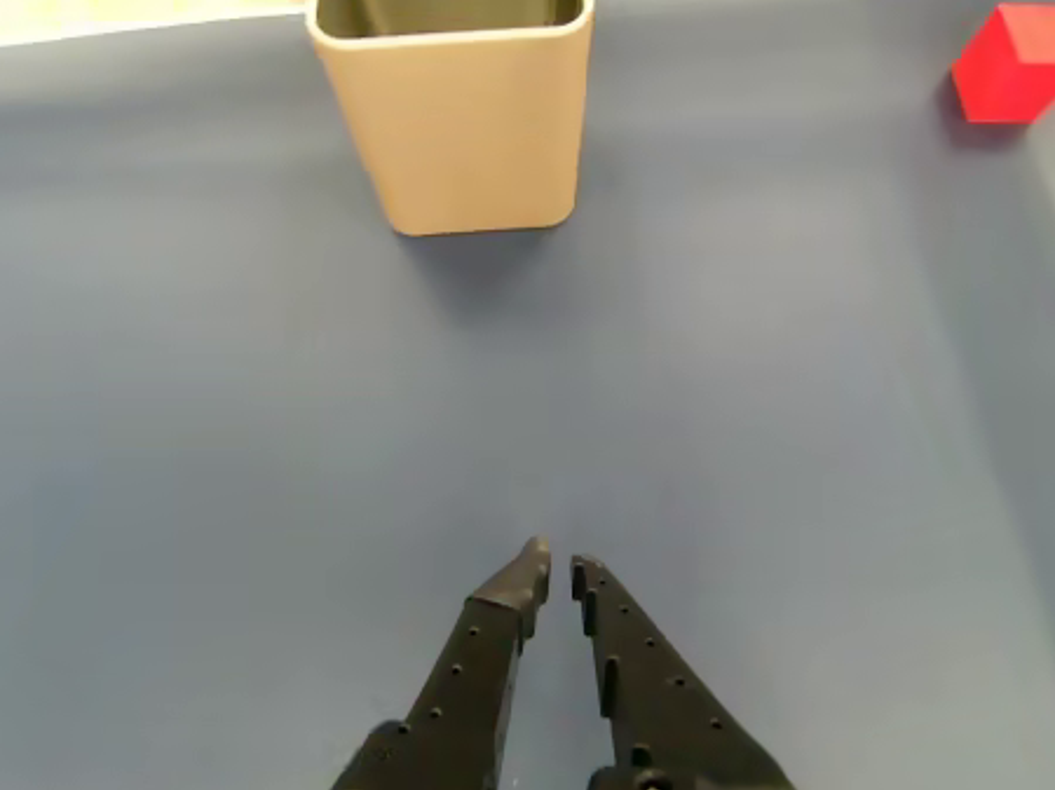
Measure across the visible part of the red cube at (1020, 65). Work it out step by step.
True size ~ 4.6 cm
Edges: (984, 26), (1053, 100)
Size in the image = sqrt((1053 - 984)**2 + (100 - 26)**2) = 101 px
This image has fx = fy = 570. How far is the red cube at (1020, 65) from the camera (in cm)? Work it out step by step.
Depth = focal length * true size / size in the image = 570 * 4.6 / 101 = 26.0 cm
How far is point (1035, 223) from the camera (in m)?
0.259
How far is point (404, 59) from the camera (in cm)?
17.4
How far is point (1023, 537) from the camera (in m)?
0.219
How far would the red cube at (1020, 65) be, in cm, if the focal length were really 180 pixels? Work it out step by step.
Depth = focal length * true size / size in the image = 180 * 4.6 / 101 = 8.2 cm
